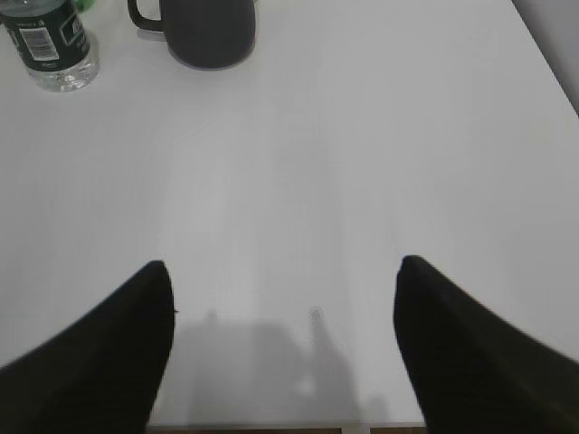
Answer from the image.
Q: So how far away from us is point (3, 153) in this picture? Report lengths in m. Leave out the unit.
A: 0.350
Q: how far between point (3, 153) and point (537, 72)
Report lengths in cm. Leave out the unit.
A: 47.5
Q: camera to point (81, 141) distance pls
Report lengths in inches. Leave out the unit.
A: 14.2
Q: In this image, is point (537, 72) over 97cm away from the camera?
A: No
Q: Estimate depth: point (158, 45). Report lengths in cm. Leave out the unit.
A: 44.0
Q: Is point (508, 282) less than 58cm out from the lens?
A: Yes
